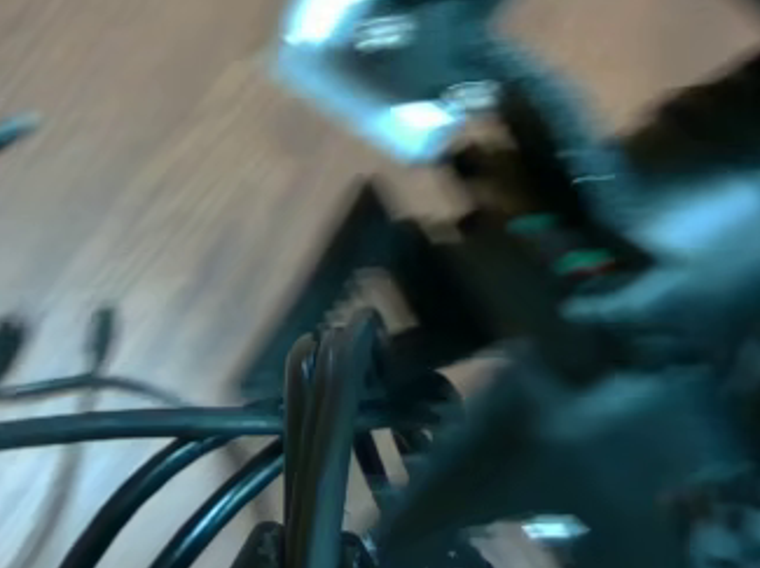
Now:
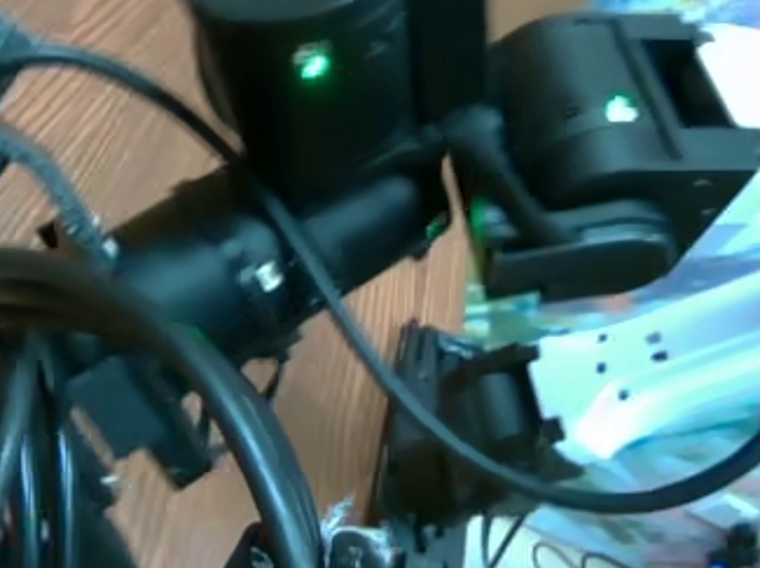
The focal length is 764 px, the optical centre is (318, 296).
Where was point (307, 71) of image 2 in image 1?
moved
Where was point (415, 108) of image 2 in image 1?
moved
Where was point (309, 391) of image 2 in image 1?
hidden
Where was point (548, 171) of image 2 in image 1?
moved
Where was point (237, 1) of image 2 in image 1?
moved
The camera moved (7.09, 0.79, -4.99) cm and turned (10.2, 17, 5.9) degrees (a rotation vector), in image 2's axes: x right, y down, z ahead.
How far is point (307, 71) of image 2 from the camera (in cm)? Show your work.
Match in image 1: it moved, so can't triangulate
Depth ≈ 17.4 cm
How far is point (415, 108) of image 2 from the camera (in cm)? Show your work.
Match in image 1: it moved, so can't triangulate
Depth ≈ 20.2 cm
